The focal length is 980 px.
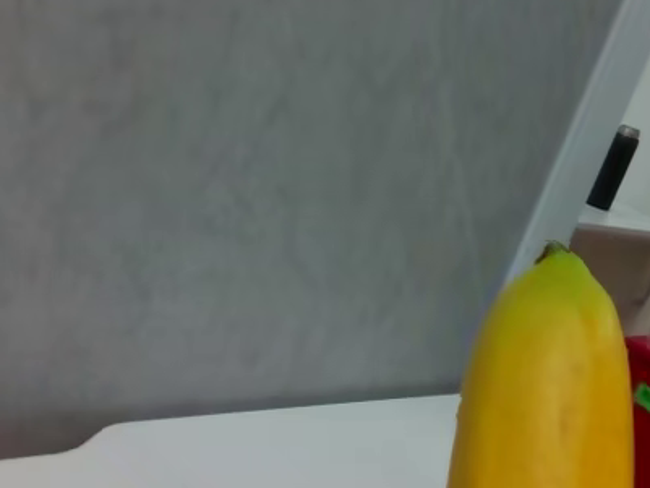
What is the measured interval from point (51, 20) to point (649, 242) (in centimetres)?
172.1

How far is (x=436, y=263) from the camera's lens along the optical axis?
739mm

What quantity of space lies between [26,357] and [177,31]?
0.197 m

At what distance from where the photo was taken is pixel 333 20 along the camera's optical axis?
57.1cm

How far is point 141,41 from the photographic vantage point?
1.637 ft

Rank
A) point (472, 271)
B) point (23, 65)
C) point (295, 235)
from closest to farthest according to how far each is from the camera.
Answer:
1. point (23, 65)
2. point (295, 235)
3. point (472, 271)

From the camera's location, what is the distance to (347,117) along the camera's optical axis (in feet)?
2.014

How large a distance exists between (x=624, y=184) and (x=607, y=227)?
0.856 feet

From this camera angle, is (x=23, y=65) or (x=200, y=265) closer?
(x=23, y=65)

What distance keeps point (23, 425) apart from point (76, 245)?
0.114m

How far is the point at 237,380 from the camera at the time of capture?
65.9 centimetres

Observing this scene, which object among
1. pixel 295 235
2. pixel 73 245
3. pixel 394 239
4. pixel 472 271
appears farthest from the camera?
pixel 472 271

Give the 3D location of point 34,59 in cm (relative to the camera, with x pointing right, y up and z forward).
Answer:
(-13.8, 8.8, 46.8)

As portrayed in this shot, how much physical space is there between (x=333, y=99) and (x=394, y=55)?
0.168ft

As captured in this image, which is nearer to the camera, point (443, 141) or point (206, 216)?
point (206, 216)

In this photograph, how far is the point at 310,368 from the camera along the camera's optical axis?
0.700 meters

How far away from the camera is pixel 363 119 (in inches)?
24.52

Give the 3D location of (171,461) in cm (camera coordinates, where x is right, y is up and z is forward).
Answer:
(-8.9, -12.6, 57.4)

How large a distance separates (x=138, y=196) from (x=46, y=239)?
5.5 cm

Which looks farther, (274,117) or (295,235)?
(295,235)

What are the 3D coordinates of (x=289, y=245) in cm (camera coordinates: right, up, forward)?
(-2.3, -0.1, 63.2)

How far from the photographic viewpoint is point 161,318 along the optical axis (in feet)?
1.939

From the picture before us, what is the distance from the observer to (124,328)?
577 millimetres
